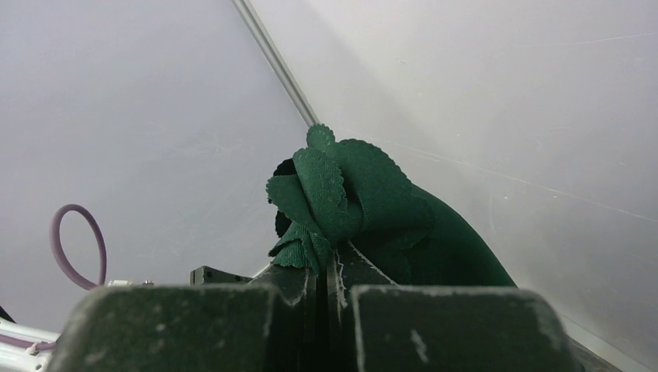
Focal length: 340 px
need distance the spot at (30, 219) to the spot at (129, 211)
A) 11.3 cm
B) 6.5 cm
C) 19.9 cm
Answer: C
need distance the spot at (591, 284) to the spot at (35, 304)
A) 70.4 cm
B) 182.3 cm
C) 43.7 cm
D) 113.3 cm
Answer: D
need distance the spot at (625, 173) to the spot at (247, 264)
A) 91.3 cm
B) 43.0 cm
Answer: A
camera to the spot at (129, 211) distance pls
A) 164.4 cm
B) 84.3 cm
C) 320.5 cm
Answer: B
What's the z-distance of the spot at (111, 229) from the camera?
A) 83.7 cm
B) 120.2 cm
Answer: A
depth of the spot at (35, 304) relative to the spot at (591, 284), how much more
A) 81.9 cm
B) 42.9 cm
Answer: B
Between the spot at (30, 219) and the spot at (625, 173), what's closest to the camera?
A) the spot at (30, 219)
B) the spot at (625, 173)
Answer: B
